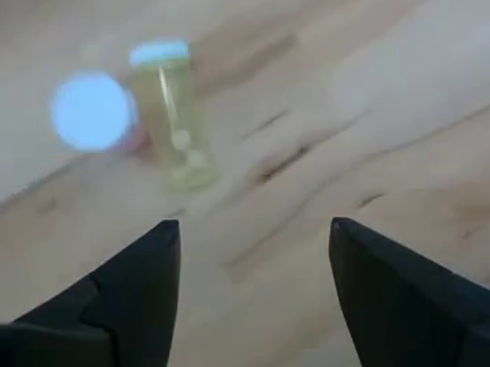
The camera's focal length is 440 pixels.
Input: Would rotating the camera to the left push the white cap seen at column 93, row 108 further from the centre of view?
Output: no
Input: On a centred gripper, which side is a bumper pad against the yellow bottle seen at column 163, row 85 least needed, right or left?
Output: right
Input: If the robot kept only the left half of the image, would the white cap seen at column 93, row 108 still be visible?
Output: yes
